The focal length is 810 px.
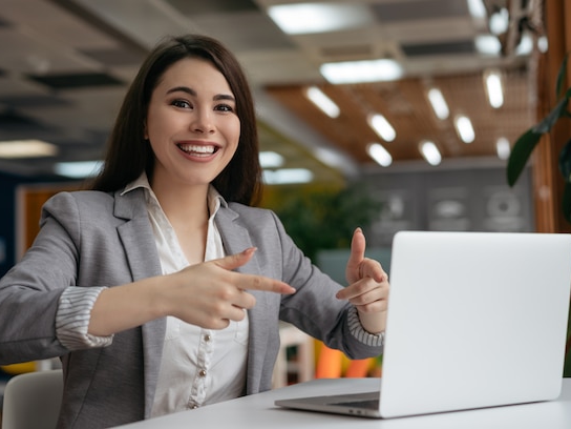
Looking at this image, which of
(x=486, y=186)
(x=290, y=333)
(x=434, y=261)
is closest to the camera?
(x=434, y=261)

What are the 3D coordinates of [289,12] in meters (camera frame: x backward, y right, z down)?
(-6.63, 0.03, -1.66)

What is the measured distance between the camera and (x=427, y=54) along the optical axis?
825cm

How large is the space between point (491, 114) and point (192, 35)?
10.4m

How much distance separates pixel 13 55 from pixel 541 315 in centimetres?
692

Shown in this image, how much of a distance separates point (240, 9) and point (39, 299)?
219 inches

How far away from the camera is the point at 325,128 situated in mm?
12788

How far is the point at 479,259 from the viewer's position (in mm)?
1187

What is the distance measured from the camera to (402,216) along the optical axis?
17.4m

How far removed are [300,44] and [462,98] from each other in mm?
3699

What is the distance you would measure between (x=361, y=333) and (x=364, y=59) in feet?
22.2

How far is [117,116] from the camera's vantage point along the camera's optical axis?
1978 mm

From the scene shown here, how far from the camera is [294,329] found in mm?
5406

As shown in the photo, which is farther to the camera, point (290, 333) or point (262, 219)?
point (290, 333)

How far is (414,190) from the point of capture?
17315 millimetres

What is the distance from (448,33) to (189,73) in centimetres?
605

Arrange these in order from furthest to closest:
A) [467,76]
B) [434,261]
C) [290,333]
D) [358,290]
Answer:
[467,76], [290,333], [358,290], [434,261]

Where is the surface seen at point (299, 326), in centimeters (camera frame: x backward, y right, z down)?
(-202, 4, 28)

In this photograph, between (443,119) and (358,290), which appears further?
(443,119)

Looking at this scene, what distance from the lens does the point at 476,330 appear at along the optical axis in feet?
3.95

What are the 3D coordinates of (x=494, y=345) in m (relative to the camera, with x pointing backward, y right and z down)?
(-1.23, 0.32, 0.20)

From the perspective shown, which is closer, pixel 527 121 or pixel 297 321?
pixel 297 321

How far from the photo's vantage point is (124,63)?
25.5 ft
